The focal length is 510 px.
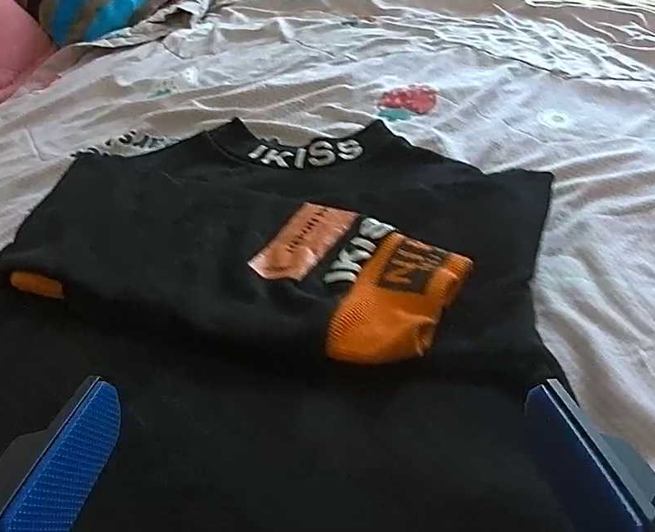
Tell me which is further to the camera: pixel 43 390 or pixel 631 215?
pixel 631 215

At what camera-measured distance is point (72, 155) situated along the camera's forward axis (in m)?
0.463

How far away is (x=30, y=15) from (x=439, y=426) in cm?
97.1

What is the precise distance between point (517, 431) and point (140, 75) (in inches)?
24.41

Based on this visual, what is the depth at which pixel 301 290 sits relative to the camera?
0.281 m

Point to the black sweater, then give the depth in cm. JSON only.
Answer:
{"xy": [245, 487], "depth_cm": 19.7}

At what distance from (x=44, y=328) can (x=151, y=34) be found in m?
0.644

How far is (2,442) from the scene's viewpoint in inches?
8.31

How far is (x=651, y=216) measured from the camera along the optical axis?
31.0cm

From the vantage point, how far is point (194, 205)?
1.163ft

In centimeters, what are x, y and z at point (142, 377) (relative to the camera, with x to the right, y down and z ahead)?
(-9.6, 5.9, 24.8)

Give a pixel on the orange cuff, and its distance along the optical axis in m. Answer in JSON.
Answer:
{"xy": [393, 314], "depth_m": 0.254}

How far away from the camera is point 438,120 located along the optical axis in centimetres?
44.1

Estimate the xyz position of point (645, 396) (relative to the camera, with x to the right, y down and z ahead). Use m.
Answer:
(0.153, 0.064, 0.203)

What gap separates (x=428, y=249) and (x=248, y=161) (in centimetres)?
18.9

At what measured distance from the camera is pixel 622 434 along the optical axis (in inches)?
7.46

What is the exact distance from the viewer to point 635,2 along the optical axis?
710 mm

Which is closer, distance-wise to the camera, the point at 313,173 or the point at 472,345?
the point at 472,345

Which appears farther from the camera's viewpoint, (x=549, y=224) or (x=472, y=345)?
(x=549, y=224)
